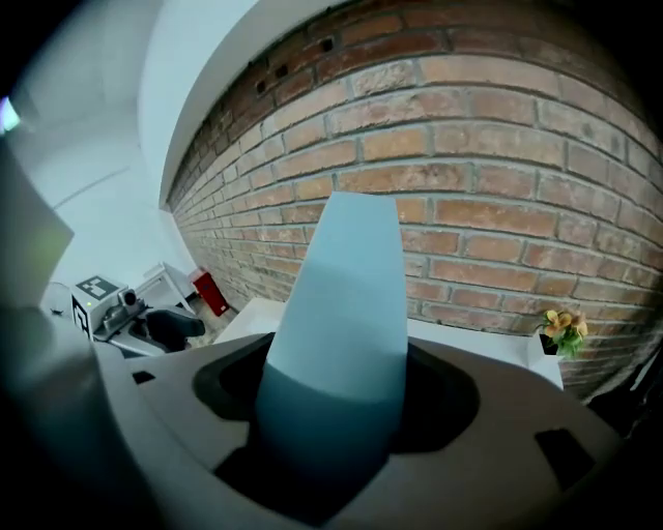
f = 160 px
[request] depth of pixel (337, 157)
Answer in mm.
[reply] 276 millimeters
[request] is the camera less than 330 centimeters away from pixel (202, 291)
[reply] Yes
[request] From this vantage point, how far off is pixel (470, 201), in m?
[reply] 0.196 meters
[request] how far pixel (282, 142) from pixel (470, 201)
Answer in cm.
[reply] 40.8 centimeters
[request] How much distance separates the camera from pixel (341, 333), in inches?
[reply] 2.8 inches
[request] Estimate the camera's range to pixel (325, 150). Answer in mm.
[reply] 278 millimeters
